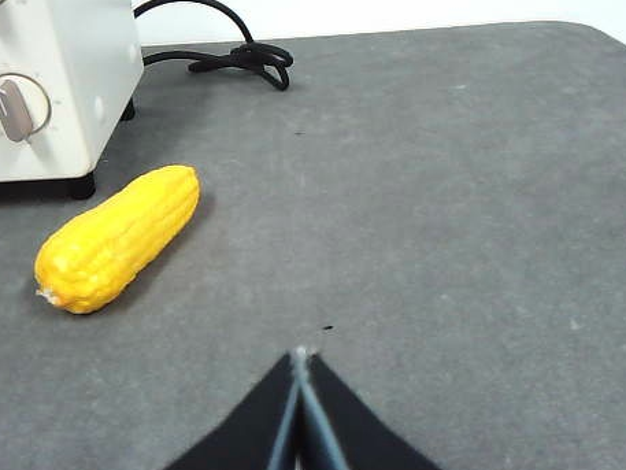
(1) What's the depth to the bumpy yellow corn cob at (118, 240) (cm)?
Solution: 32.5 centimetres
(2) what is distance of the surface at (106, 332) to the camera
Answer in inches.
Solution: 12.4 inches
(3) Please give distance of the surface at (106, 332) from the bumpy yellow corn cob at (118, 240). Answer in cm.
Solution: 4.8 centimetres
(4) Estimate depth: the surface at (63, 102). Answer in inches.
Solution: 14.8 inches
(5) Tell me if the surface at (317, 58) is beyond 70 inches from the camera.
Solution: Nope
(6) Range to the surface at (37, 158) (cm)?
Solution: 38.9 centimetres
